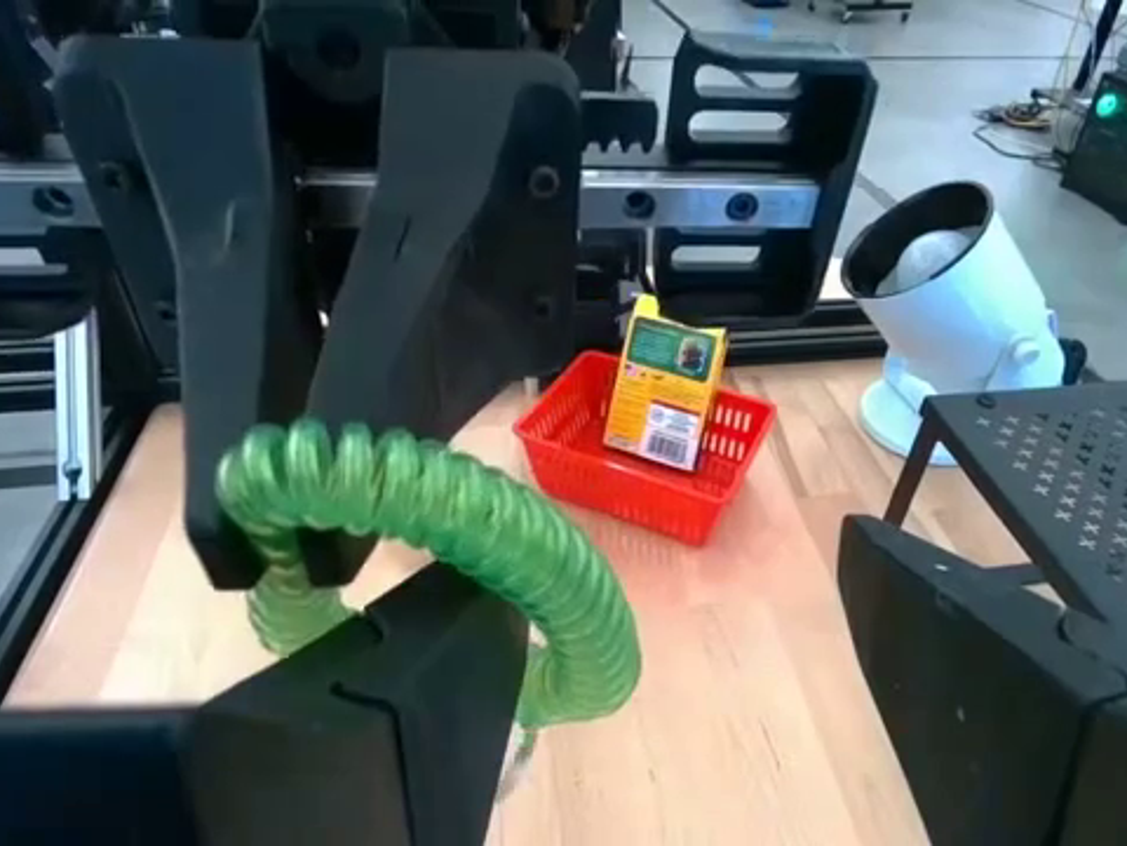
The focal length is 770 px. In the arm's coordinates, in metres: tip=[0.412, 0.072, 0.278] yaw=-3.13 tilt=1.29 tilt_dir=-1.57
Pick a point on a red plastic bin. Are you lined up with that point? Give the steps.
Red plastic bin: pixel (651, 494)
Going straight down, the gripper lands: below the image
Gap right in the image ≈ 0.012 m
Gap up in the image ≈ 0.288 m
Image right, in the arm's axes = (cos(yaw), sin(yaw)) = (cos(-3.13), sin(-3.13)) = (-1.000, -0.012)
Image up, in the arm's axes = (-sin(yaw), cos(yaw)) = (0.012, -1.000)
Move = gap right · image right + gap up · image up = 0.012 · (-1.000, -0.012) + 0.288 · (0.012, -1.000) = (-0.009, -0.288) m
Goal = tip + move = (0.412, 0.072) + (-0.009, -0.288) = (0.403, -0.216) m
Distance to move = √((-0.009)² + (-0.288)²) = 0.288 m
Lined up (within 0.02 m)? 0.288 ≥ 0.02, so no
